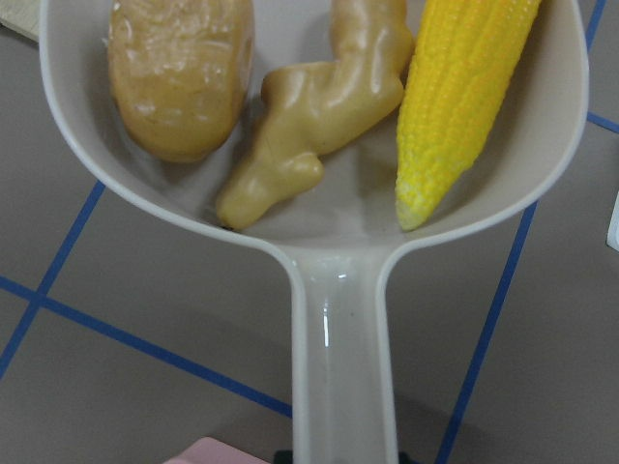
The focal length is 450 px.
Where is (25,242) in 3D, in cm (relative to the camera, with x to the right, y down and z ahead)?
(-26.8, 0.7, 42.3)

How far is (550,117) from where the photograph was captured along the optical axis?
0.565ft

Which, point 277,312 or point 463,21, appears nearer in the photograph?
point 463,21

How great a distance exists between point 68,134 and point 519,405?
1.435 ft

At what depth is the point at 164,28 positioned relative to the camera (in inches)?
6.03

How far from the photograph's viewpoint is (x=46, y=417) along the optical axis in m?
0.398

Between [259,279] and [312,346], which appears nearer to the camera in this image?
[312,346]

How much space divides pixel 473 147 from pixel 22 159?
43.2 centimetres

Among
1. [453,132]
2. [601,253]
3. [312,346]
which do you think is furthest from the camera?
[601,253]

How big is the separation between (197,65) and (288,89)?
3.7cm

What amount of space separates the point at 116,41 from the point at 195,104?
35mm

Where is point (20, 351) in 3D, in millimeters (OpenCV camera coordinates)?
(-262, 106, 406)

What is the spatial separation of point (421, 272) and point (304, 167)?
0.957 ft

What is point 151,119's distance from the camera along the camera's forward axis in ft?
0.511

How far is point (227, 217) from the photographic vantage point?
0.177m

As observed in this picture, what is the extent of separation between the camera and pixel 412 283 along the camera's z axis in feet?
1.432

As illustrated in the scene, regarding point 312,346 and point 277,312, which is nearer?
point 312,346

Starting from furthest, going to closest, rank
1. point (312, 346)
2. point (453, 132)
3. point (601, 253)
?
point (601, 253) > point (453, 132) > point (312, 346)

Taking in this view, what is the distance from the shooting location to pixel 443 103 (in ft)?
0.562

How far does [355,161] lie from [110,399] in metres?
0.339

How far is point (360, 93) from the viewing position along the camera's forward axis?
17.5cm

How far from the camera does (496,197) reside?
166 millimetres

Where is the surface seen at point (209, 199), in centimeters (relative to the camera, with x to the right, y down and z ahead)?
(-4.2, -1.5, 18.9)
